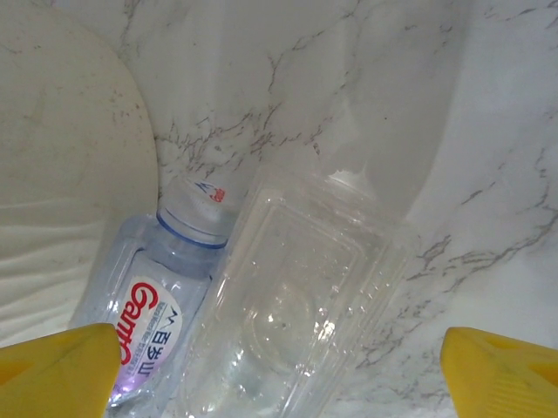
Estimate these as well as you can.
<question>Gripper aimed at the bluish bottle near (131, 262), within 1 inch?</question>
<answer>No</answer>
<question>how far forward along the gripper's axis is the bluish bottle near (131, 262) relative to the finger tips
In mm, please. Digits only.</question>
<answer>45</answer>
